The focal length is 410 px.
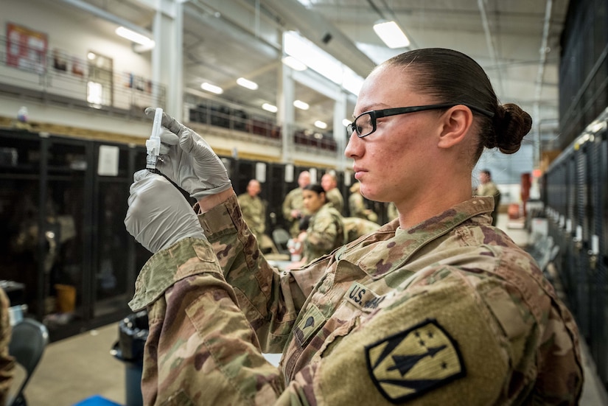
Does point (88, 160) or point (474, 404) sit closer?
point (474, 404)

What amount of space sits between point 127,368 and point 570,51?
9347 mm

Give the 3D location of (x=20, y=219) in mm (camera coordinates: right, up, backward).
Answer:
(-2561, -146, -3684)

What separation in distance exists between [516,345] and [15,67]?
25.8 ft

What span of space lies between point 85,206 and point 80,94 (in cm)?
436

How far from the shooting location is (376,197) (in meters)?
0.86

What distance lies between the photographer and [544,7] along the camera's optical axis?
8.48 meters

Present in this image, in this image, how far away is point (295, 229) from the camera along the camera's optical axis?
6805mm

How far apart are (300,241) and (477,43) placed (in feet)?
29.6

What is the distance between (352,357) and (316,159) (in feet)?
43.0

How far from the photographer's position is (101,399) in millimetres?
1838

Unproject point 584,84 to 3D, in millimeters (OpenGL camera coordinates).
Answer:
(3520, 1487, -5117)

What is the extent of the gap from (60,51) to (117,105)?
4.75 feet

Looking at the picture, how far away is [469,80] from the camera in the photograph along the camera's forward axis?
0.83 metres

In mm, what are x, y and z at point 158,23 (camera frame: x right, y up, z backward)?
(-2579, 3178, -7215)

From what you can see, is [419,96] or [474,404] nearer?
[474,404]

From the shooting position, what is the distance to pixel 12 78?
20.1ft

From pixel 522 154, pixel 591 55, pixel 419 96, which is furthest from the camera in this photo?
pixel 522 154

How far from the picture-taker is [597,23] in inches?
182

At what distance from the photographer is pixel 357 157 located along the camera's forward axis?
0.88 metres

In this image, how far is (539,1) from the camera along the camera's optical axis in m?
8.21

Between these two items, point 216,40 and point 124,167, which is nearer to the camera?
point 124,167

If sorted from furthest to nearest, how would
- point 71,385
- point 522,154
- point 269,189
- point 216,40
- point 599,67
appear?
1. point 522,154
2. point 216,40
3. point 269,189
4. point 599,67
5. point 71,385
